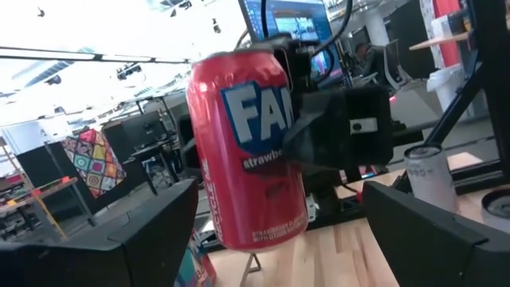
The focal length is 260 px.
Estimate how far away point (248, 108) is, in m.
0.141
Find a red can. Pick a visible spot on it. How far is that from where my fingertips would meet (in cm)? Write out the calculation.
Where the fingertips would meet: at (281, 191), depth ≈ 11.0 cm
Red can: at (237, 95), depth ≈ 14.0 cm
Ahead = object depth - fingertip depth = 14.0 - 11.0 = 3.0 cm
Right of the fingertips ≈ -2.1 cm
Down from the fingertips ≈ -4.6 cm
Total distance = sqrt(ahead^2 + right^2 + down^2) = sqrt(3.0^2 + (-2.1)^2 + (-4.6)^2) = 5.9 cm
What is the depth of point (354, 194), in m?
0.623
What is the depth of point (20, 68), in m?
3.936
